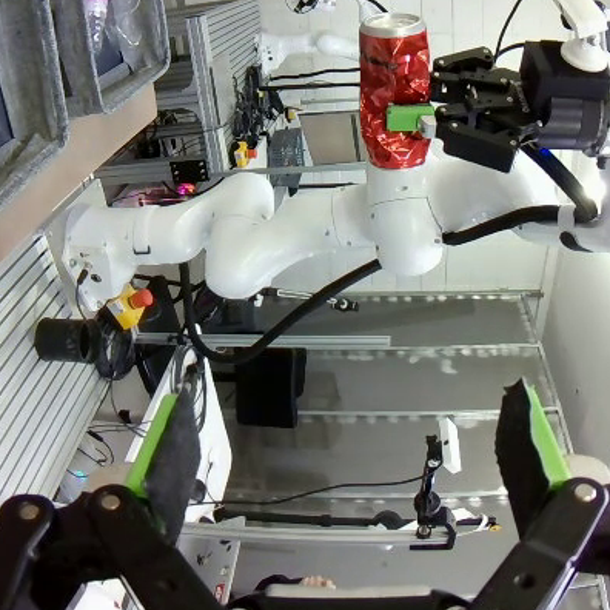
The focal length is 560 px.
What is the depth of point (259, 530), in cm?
85.7
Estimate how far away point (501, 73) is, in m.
0.45
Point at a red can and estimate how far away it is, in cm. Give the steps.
Position in the image: (395, 56)
Endpoints: (360, 91), (428, 90)
Apparent size = √((428 − 360)² + (91 − 90)²) = 68 px
Real size ≈ 5.4 cm
Depth = focal length × real size / apparent size = 560 × 5.4 / 68 = 44.5 cm
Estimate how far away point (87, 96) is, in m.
0.72
